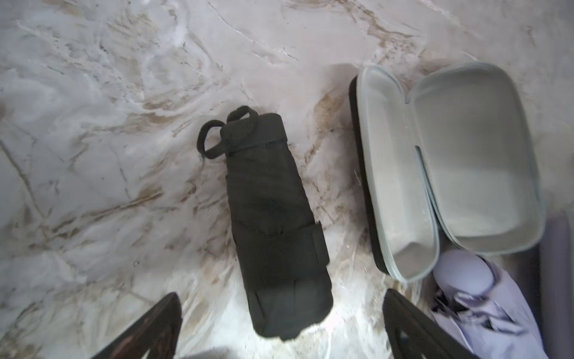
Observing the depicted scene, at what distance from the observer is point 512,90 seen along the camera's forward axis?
0.628 ft

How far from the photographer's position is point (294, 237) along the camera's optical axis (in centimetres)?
14.7

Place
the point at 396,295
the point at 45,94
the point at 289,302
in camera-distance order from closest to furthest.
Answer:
the point at 396,295
the point at 289,302
the point at 45,94

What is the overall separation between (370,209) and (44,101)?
0.897 feet

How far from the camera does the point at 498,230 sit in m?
0.195

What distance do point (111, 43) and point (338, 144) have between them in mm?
221

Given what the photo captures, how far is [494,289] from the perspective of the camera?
6.49 inches

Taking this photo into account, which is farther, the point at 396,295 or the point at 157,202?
the point at 157,202

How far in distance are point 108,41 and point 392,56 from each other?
11.21 inches

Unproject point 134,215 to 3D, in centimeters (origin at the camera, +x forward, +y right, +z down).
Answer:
(16.0, -11.9, 2.1)

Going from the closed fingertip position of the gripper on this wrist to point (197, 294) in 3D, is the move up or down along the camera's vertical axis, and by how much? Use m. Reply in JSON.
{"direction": "down", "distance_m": 0.030}

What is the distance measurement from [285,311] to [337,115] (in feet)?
0.569

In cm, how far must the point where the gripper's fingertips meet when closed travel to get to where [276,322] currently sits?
5.6

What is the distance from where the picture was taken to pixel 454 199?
0.221 m

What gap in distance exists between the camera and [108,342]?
146 mm

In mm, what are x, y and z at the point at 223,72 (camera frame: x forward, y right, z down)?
(191, -57, -101)

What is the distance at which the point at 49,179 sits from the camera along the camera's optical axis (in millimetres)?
152

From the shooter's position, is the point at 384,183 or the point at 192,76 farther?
the point at 384,183

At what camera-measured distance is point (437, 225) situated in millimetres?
214

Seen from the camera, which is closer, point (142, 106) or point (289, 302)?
point (289, 302)

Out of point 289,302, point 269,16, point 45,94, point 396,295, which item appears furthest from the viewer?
point 269,16

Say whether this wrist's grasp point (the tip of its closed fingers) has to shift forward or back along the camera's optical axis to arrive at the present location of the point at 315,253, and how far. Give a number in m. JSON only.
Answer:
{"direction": "forward", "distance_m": 0.054}

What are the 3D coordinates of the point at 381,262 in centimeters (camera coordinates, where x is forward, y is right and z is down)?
(16.2, 7.9, 5.7)

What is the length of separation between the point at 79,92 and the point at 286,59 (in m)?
0.181

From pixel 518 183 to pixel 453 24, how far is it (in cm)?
20.6

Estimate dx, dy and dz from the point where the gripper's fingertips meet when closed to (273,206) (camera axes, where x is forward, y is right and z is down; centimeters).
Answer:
(5.4, -0.8, -3.7)

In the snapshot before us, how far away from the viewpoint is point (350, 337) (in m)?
0.181
